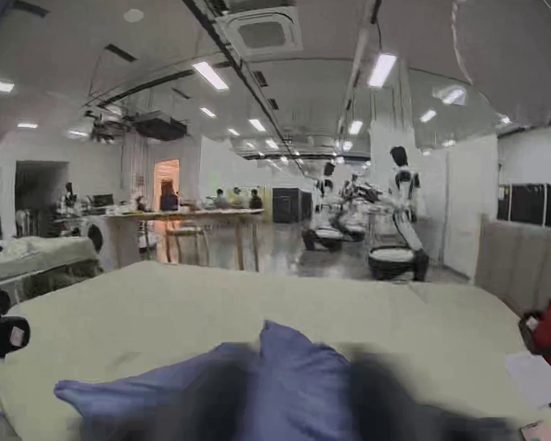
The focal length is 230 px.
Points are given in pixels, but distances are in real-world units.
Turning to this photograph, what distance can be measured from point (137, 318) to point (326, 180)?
3.549 metres

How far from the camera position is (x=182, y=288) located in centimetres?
91.6

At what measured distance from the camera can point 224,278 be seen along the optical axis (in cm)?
106.8

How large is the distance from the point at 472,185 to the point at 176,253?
449.5 centimetres

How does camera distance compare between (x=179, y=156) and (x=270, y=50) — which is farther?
(x=179, y=156)

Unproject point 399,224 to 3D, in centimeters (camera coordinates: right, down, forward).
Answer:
(136.9, 1.2, 230.3)

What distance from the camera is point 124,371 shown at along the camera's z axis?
36.3 cm

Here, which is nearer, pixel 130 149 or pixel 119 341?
pixel 119 341

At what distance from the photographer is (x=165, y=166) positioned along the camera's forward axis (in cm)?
733.6

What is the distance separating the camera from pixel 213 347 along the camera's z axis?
0.506m

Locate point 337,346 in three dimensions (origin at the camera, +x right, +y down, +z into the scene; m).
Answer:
(0.155, 0.318, 0.506)

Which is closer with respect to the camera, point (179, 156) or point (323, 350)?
point (323, 350)

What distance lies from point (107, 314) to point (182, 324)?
30.7cm

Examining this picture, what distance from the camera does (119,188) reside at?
675.6 cm

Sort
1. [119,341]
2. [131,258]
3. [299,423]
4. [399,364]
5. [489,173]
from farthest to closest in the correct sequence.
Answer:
[131,258] → [489,173] → [119,341] → [399,364] → [299,423]

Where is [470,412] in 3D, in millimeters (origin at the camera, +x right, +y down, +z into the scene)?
(356, 343, 205)

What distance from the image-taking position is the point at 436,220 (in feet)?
9.472

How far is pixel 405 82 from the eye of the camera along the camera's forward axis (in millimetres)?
4924

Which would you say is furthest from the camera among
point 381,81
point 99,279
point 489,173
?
point 381,81

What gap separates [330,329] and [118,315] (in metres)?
0.701

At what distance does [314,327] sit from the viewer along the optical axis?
0.605 m

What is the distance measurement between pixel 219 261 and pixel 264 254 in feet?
2.559

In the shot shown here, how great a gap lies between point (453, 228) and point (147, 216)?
3.687 metres
